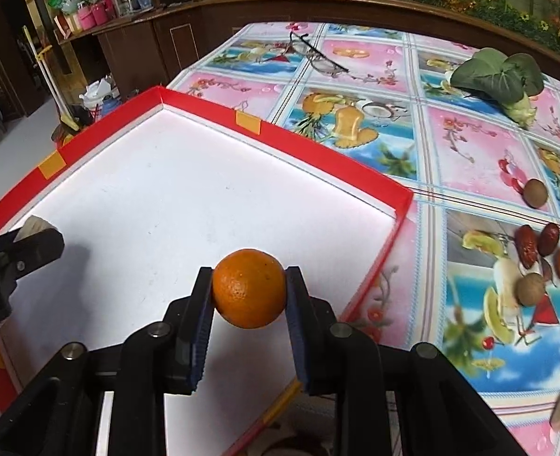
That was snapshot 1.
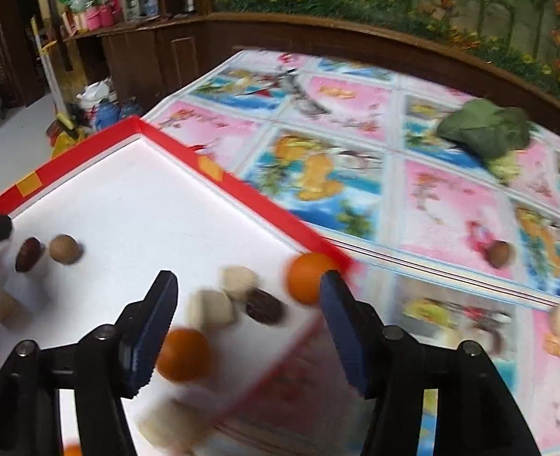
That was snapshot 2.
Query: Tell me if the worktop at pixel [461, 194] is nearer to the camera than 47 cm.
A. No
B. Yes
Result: B
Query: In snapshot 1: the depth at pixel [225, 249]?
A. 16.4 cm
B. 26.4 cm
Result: A
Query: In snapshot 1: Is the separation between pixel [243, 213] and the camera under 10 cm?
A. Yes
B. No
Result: B
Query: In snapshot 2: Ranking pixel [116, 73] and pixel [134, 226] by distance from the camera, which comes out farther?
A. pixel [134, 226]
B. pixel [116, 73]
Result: B
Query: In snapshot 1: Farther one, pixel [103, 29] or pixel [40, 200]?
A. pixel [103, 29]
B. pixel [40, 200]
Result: A
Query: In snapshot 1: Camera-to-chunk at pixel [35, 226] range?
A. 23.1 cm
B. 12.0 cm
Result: B
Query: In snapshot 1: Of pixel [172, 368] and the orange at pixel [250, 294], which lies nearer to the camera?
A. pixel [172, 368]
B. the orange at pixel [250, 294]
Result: A
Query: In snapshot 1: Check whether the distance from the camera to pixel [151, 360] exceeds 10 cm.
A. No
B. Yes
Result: A
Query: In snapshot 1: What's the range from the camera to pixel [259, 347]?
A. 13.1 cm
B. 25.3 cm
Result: A
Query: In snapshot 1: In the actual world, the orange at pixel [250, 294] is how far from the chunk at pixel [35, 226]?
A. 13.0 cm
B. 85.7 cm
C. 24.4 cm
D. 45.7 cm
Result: A
